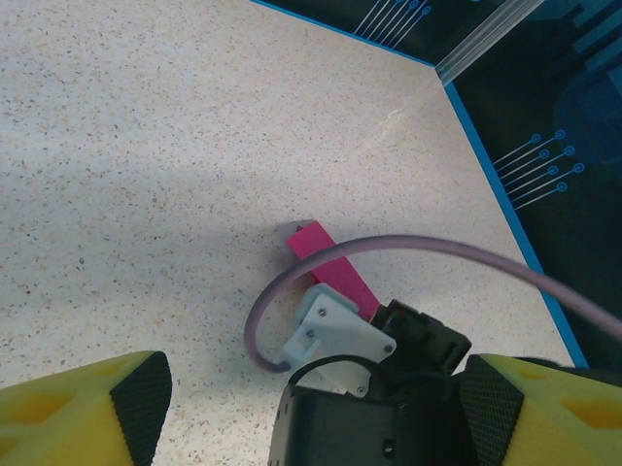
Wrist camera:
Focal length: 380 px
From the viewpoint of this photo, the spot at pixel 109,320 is 11.6 inches away.
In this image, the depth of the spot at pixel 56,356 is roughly 10.5 inches.
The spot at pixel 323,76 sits 23.4 inches from the camera.
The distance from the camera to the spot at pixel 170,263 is 13.4 inches.
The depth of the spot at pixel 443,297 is 20.7 inches.
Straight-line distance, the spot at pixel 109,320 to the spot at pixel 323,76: 18.5 inches.
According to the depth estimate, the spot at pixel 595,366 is 26.8 inches from the camera.
